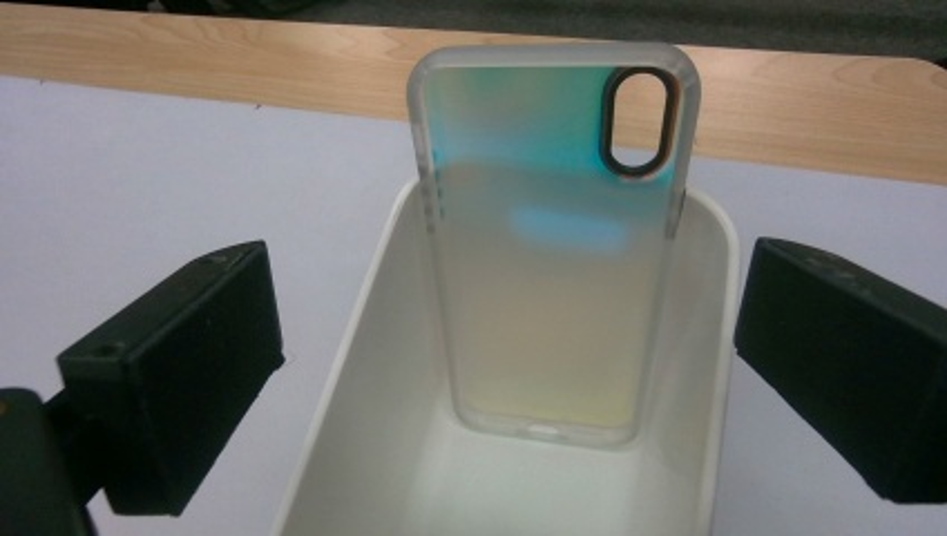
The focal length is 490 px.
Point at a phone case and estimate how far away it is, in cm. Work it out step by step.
Position in the image: (555, 217)
Opposite edges: (432, 244), (668, 244)
Apparent size = 668 - 432 = 236 px
Physical size ≈ 7.0 cm
Depth = focal length * physical size / apparent size = 490 * 7.0 / 236 = 14.5 cm
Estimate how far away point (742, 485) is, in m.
0.182
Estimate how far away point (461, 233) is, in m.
0.147
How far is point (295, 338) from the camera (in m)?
0.241
